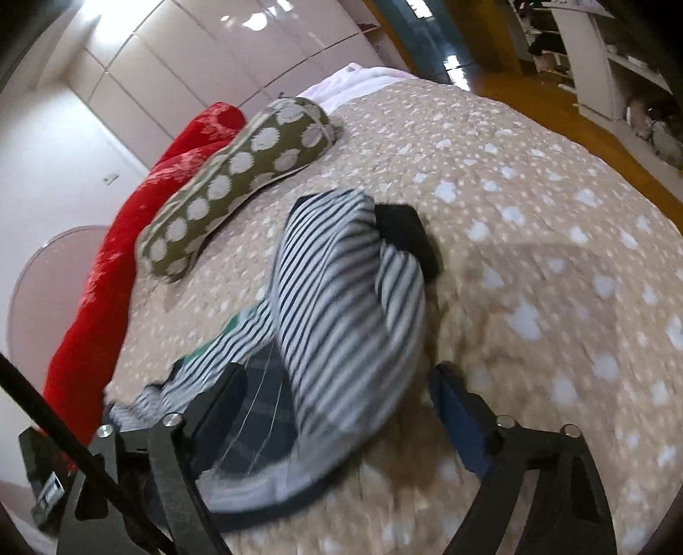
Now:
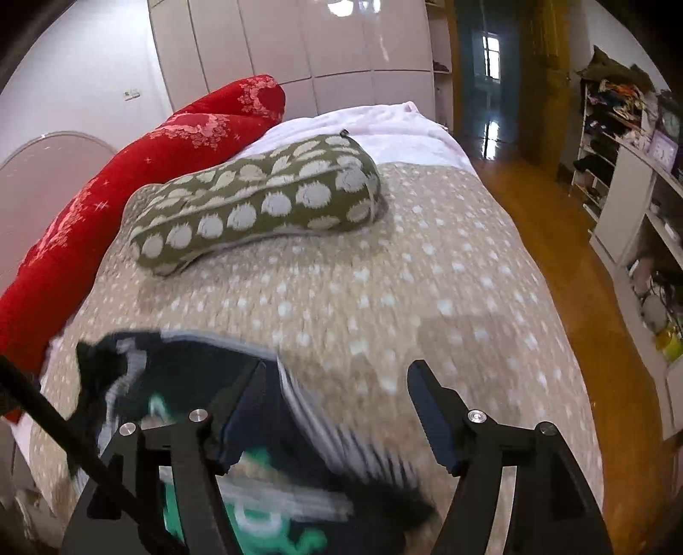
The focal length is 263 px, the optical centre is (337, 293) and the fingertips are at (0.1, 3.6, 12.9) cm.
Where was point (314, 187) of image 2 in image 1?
[263, 133]
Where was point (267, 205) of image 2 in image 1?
[234, 167]
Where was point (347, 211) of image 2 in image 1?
[300, 139]
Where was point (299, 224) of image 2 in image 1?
[269, 171]
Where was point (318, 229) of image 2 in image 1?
[288, 169]
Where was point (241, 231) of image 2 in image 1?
[223, 199]
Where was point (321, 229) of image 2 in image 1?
[290, 168]
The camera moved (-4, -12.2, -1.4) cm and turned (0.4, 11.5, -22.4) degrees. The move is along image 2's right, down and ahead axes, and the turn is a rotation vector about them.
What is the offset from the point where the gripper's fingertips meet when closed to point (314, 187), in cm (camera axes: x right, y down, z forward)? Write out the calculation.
Match in image 1: (263, 133)
Lens distortion: too large to triangulate
Estimated depth: about 30.0 cm
Right of the camera: about -2.8 cm
Down from the camera: about -12.9 cm
From the fingertips = (right, down, depth) - fingertips = (-2.8, -12.9, 30.0) - (0.1, 3.6, 12.9) = (-2.9, -16.5, 17.1) cm
Between the fingers? no
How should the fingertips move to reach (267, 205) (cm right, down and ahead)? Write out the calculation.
Match in image 1: (234, 167)
Lens distortion: too large to triangulate
Estimated depth: about 31.5 cm
Right of the camera: about -8.9 cm
Down from the camera: about -11.2 cm
From the fingertips = (right, down, depth) - fingertips = (-8.9, -11.2, 31.5) - (0.1, 3.6, 12.9) = (-9.0, -14.8, 18.6) cm
Between the fingers? no
